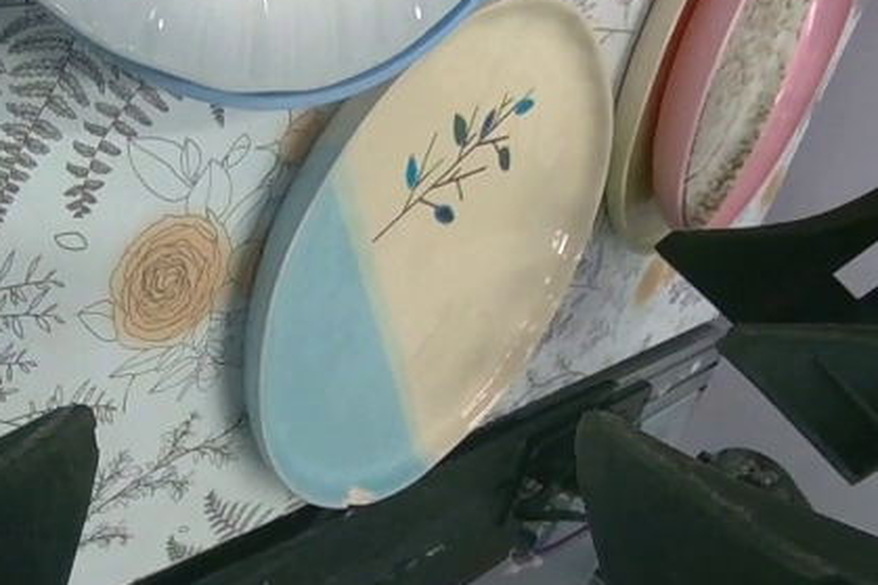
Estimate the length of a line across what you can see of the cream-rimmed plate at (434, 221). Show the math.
Physical size ≈ 19.6 cm
Opposite edges: (284, 481), (569, 7)
Size in pixels = sqrt((569 - 284)^2 + (481 - 7)^2) = 553 px
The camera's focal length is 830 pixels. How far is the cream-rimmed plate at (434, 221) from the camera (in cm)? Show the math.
Distance from the camera = focal length * physical size / size in pixels = 830 * 19.6 / 553 = 29.4 cm
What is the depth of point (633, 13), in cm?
35.6
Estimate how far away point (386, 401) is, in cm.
33.2
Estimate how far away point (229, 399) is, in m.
0.271
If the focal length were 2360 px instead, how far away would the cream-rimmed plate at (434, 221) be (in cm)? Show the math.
Distance from the camera = focal length * physical size / size in pixels = 2360 * 19.6 / 553 = 83.6 cm
